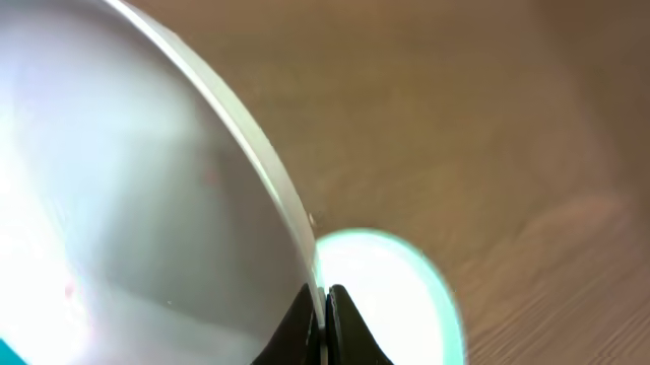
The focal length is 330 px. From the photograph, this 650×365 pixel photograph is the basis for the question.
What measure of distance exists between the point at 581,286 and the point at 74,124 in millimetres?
496

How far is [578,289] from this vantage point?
379mm

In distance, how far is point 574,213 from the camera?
411 mm

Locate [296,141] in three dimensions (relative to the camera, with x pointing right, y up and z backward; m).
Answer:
(-0.023, 0.035, -0.289)

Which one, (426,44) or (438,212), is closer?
(438,212)

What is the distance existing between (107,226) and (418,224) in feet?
0.85

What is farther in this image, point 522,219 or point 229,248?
point 522,219

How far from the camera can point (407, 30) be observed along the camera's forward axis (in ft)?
1.24

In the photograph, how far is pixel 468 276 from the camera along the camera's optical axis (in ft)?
1.06

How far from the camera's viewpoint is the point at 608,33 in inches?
19.71

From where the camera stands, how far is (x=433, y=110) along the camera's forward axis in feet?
1.19

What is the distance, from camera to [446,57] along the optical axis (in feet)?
1.28

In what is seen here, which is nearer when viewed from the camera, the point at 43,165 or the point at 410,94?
the point at 43,165

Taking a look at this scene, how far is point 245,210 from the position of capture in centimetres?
11.1

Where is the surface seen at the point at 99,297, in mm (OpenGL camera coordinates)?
(-97, -51, -142)

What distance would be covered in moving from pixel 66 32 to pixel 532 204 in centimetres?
44.1

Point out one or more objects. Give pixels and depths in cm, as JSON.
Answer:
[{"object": "held plate", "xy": [218, 203], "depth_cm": 11.4}]
